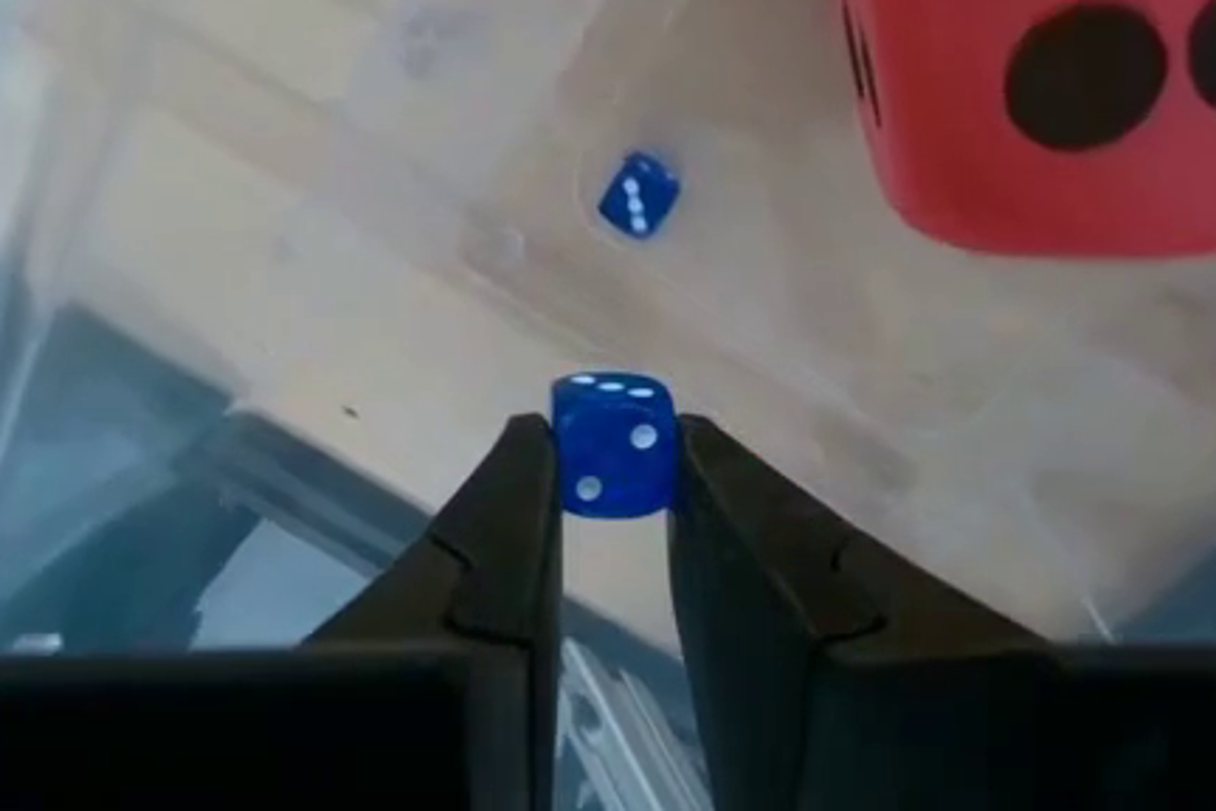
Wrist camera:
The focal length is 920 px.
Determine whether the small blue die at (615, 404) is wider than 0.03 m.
No
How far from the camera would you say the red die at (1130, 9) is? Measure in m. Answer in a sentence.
The red die at (1130, 9) appears at a camera distance of 0.10 m.
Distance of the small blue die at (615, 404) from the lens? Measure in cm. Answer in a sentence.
The small blue die at (615, 404) is at a depth of 10 cm.
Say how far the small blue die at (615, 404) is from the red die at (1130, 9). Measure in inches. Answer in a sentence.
The distance from the small blue die at (615, 404) to the red die at (1130, 9) is 3 in.
